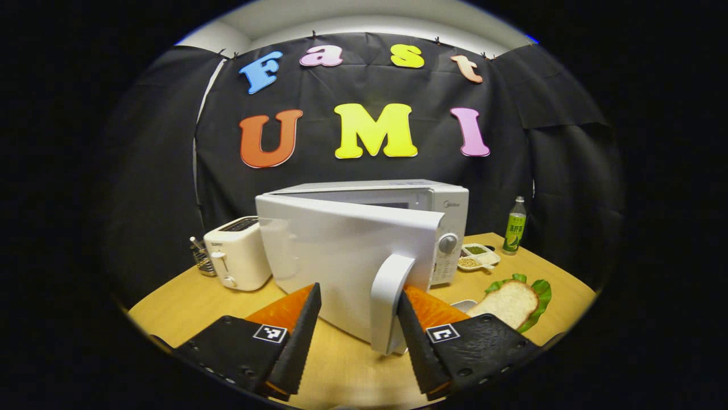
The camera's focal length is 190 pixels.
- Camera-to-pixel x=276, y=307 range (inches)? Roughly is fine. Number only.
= 4
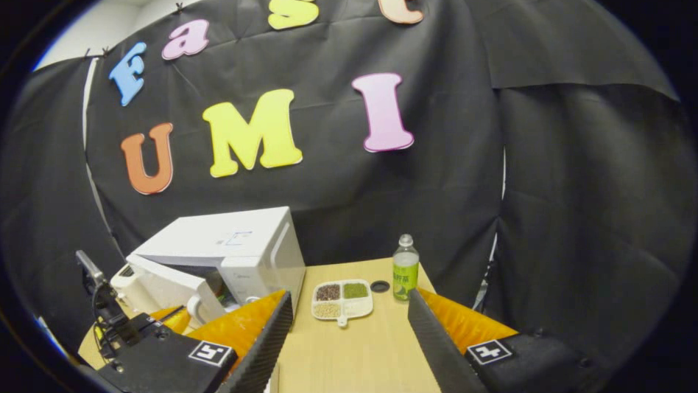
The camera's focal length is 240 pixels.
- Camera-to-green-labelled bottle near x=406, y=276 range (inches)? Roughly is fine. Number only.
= 20
